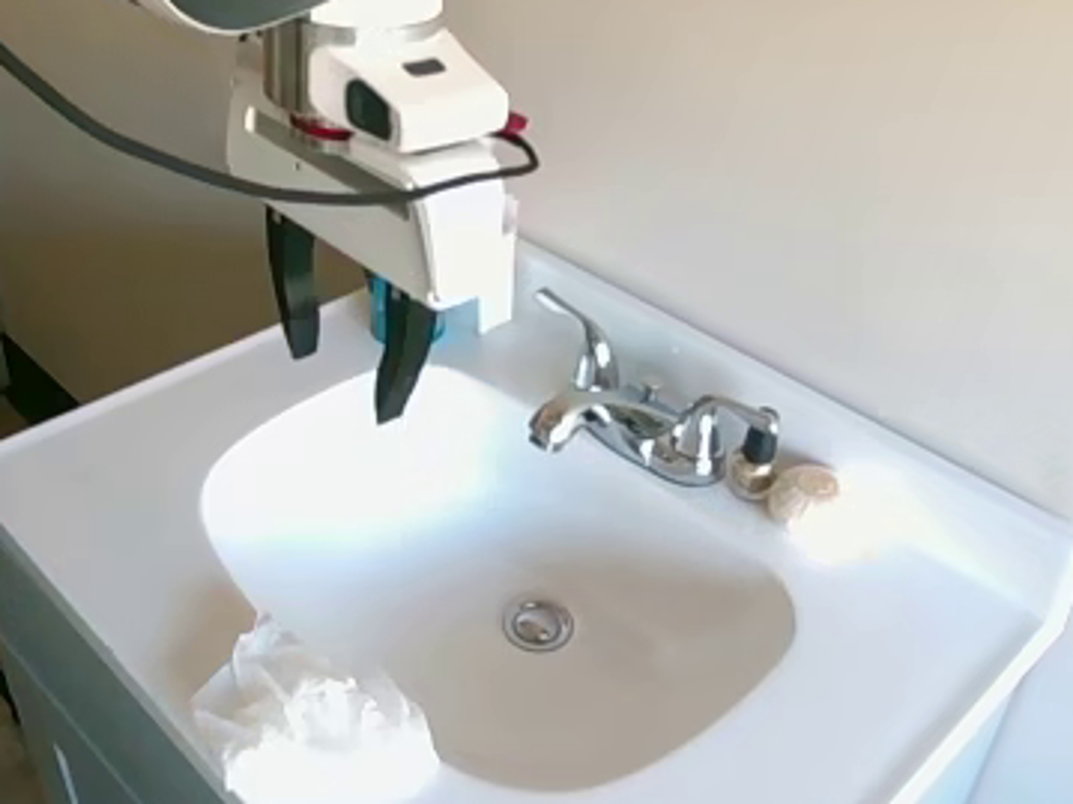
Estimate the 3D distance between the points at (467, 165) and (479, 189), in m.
0.012
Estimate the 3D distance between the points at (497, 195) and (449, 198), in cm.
2.9
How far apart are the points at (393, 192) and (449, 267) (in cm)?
4.8
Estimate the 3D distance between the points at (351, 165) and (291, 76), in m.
0.054
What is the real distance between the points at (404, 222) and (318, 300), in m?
0.151
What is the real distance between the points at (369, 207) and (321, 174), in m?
0.042
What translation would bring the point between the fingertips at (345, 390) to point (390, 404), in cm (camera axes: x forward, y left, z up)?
-4.3, -3.0, -0.7
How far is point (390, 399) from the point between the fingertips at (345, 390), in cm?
5.6
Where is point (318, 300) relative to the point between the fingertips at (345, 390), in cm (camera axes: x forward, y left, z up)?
1.0, 1.7, 5.3
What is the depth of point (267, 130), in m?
0.633
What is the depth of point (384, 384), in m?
0.623
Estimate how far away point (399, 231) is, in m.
0.560
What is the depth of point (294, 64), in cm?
54.5
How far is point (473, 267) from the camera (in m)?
0.558
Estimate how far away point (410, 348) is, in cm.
61.7
